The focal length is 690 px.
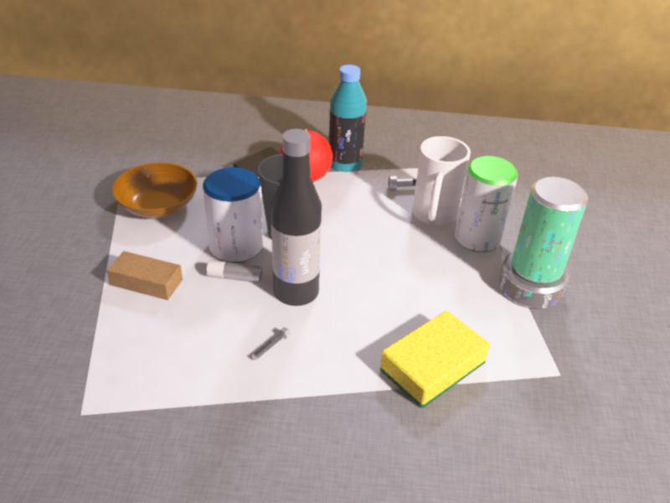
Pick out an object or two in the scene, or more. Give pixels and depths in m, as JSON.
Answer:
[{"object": "can", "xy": [234, 214], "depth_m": 0.876}, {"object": "sponge", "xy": [434, 358], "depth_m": 0.774}, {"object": "bolt", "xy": [399, 183], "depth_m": 1.065}, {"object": "bottle", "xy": [296, 225], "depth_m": 0.791}]

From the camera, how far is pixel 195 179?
101.6cm

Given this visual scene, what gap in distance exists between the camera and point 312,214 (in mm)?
791

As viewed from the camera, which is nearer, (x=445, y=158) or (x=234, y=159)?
(x=445, y=158)

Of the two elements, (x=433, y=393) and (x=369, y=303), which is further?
(x=369, y=303)

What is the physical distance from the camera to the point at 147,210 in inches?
37.69

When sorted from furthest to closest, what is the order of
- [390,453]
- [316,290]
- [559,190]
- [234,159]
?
[234,159] → [316,290] → [559,190] → [390,453]

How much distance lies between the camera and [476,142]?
119.4cm

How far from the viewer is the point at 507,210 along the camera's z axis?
0.932 metres

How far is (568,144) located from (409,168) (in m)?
0.299

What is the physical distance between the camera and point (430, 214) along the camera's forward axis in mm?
959

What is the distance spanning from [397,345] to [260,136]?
1.764ft

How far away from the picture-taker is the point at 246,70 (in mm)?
1348

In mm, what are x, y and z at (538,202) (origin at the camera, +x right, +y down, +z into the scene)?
(238, -57, 806)

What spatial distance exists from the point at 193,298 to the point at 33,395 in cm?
21.8

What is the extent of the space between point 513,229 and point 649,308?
215mm

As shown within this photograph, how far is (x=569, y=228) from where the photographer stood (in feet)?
2.670

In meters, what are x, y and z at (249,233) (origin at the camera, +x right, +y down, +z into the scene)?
(-0.113, -0.024, 0.906)
